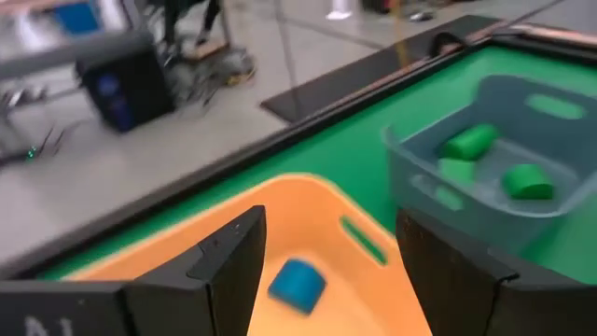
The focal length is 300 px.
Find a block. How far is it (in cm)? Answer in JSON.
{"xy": [296, 279], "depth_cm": 24.1}
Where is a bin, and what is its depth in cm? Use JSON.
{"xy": [317, 215], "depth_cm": 24.7}
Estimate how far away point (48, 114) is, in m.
2.397
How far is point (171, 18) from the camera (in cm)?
262.8
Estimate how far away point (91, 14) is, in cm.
232.6
